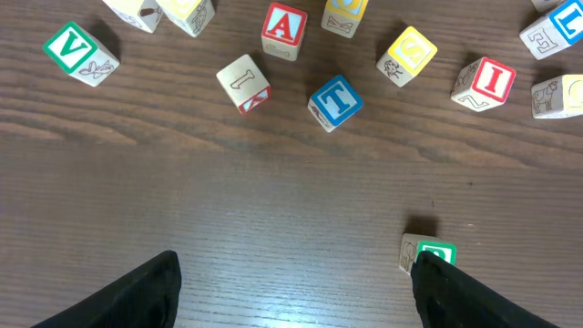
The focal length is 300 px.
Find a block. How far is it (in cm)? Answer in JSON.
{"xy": [82, 56], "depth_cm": 21.6}
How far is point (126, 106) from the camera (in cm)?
24.6
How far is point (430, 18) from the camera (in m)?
0.26
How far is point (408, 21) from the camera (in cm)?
26.0
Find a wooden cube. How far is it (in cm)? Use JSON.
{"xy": [334, 104], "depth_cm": 22.4}
